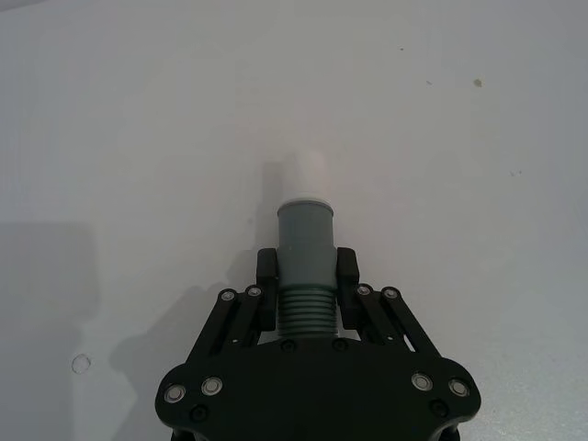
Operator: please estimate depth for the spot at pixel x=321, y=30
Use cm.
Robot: 22.9 centimetres
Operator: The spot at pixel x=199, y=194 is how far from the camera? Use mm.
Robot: 198 millimetres
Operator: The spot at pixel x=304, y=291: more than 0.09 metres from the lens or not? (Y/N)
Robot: Y
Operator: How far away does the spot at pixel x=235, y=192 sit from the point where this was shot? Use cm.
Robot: 20.1 centimetres
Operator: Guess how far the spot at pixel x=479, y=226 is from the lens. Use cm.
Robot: 19.3 centimetres
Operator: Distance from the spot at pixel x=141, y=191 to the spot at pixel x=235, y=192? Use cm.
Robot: 5.1 centimetres
